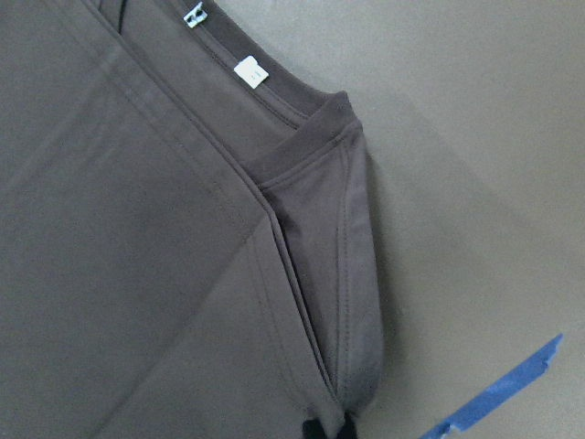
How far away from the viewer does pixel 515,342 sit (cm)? 20.9 cm
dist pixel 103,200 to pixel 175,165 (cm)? 5.7 cm
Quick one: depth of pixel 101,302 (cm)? 27.5 cm
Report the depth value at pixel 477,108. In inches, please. 8.6 in
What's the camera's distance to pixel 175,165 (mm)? 261 mm
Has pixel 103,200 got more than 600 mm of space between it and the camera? No
